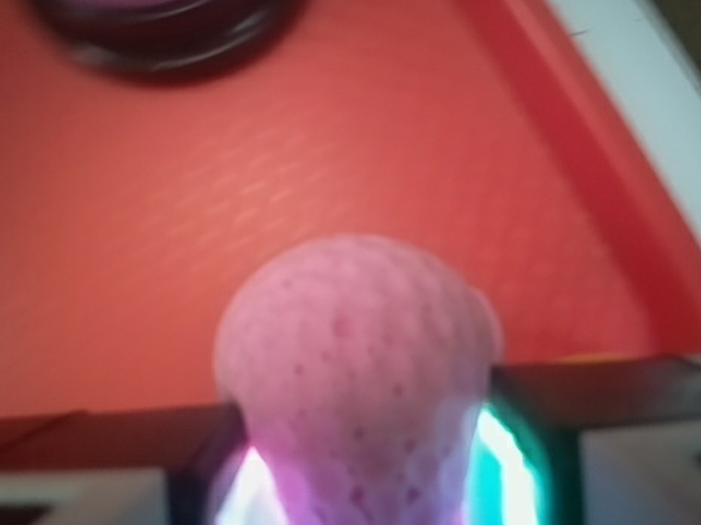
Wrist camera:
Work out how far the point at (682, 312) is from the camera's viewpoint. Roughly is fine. 5 inches
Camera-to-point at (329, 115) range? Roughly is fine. 6 inches
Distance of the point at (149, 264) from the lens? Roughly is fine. 6 inches
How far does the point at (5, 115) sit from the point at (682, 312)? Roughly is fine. 8 inches
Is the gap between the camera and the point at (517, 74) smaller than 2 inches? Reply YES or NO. NO
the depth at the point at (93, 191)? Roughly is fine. 6 inches
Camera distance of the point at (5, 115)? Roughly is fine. 6 inches
